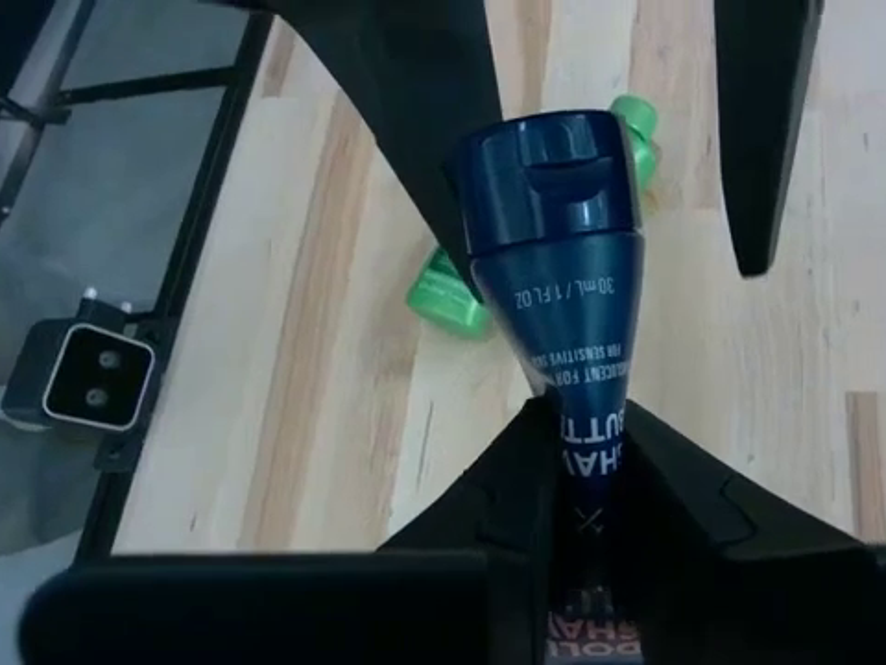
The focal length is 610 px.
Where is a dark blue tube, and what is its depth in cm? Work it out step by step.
Location: (543, 167)
Edges: (532, 116), (606, 499)
Span in the image = sqrt((606 - 532)^2 + (499 - 116)^2) = 390 px
Real span: about 5.5 cm
Depth = focal length * real span / span in the image = 610 * 5.5 / 390 = 8.6 cm
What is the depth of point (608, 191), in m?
0.084
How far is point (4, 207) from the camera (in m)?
1.832
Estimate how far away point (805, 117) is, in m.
0.264
